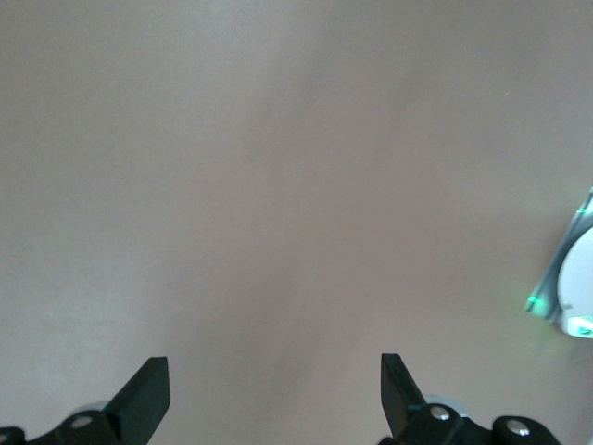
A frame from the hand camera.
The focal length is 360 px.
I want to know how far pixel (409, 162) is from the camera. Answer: about 15 in
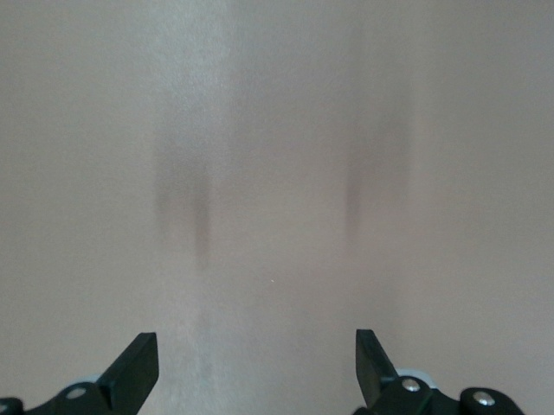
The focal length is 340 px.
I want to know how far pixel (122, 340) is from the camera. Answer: about 8 in
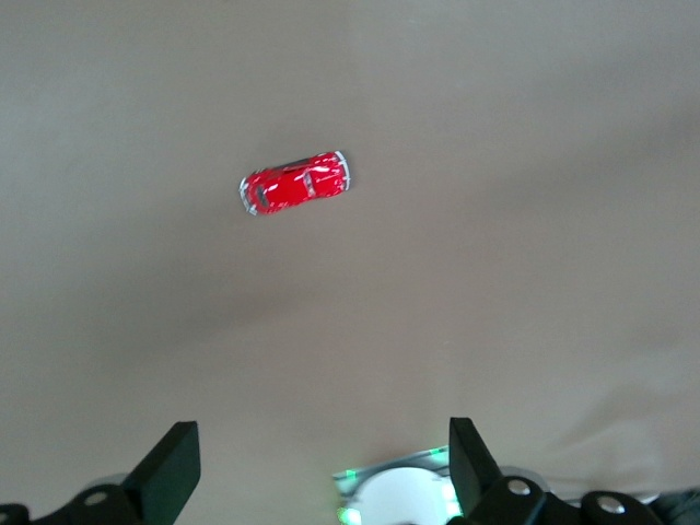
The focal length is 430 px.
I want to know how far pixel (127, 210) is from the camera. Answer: about 18 in
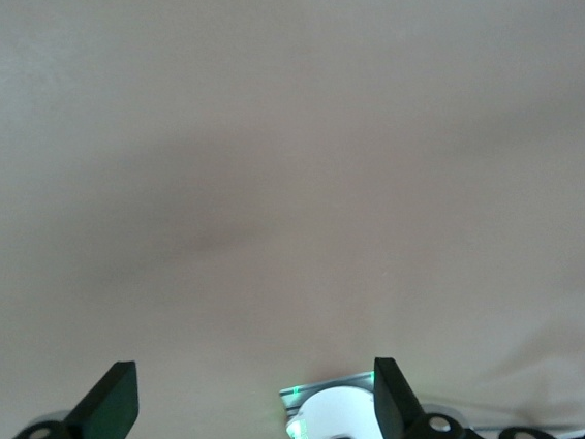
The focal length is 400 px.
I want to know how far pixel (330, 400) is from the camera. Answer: about 26 in
